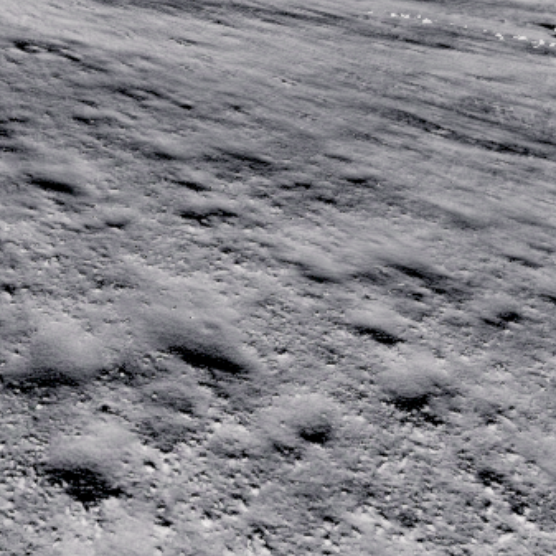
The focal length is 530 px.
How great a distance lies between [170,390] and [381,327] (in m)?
3.10

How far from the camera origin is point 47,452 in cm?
455

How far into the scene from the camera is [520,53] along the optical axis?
101ft

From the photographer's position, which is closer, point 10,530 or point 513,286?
point 10,530

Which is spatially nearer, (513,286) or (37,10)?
(513,286)

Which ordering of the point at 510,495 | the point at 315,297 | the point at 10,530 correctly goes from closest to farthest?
the point at 10,530, the point at 510,495, the point at 315,297

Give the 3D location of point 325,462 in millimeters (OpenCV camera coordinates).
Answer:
(398, 1716, 5400)

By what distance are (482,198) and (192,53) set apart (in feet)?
33.5

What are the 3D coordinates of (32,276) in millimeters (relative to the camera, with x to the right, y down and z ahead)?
(-3075, -15, 6216)

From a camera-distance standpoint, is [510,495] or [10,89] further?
[10,89]

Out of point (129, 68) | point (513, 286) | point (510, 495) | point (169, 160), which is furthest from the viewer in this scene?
point (129, 68)

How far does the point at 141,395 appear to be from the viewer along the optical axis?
5338 mm

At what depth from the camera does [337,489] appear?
5215 mm

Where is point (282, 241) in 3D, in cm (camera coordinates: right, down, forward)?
(3, -60, 845)

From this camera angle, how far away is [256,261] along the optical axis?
7815mm

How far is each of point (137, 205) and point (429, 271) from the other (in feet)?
15.5

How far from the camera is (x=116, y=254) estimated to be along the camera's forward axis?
23.1 ft

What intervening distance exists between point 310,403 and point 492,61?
26106 mm

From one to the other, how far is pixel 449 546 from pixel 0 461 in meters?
3.89

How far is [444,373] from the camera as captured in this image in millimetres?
6960

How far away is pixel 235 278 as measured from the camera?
7.35 meters

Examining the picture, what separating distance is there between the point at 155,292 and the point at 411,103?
13.4 metres

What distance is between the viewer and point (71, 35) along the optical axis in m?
15.4
